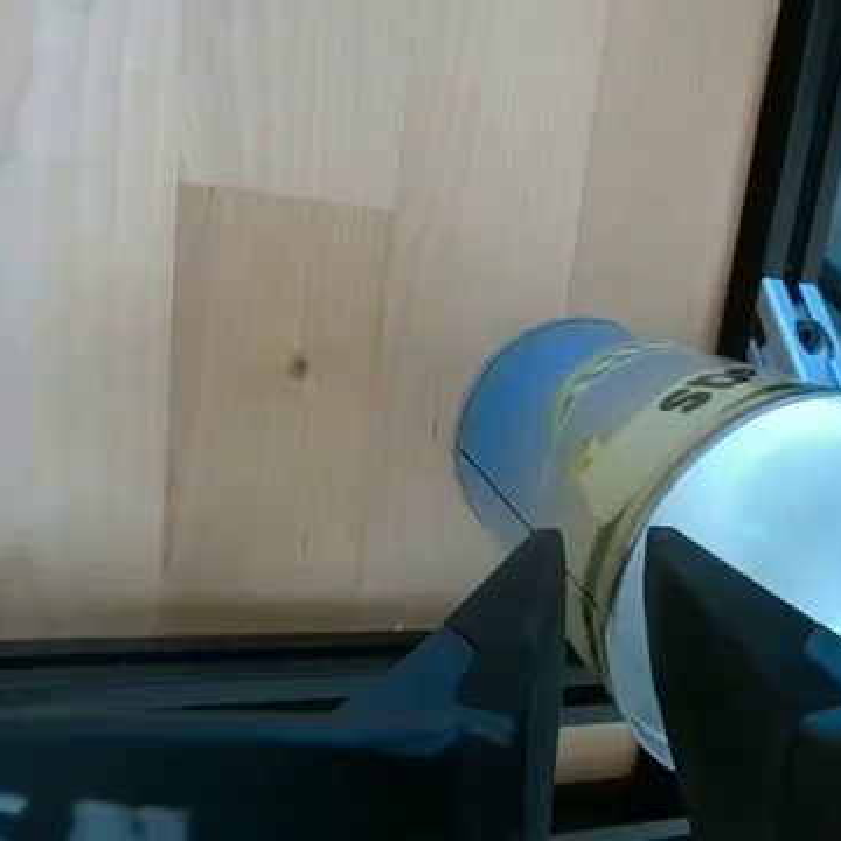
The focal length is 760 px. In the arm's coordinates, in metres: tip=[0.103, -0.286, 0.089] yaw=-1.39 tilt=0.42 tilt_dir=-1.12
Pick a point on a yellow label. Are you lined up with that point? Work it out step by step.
Yellow label: pixel (638, 454)
Where the gripper would land: (574, 544)
Gap right in the picture ~ 0.013 m
Gap up in the picture ~ 0.012 m
Picture right, in the arm's axes = (cos(yaw), sin(yaw)) = (cos(-1.39), sin(-1.39)) = (0.180, -0.984)
Picture up, in the arm's axes = (-sin(yaw), cos(yaw)) = (0.984, 0.180)
Move = gap right * picture right + gap up * picture up = 0.013 * (0.180, -0.984) + 0.012 * (0.984, 0.180) = (0.014, -0.011) m
New position = tip + move = (0.103, -0.286) + (0.014, -0.011) = (0.117, -0.297) m
Distance to move = sqrt(0.014**2 + (-0.011)**2) = 0.018 m
Lined up (within 0.02 m)? 0.018 < 0.02, so yes
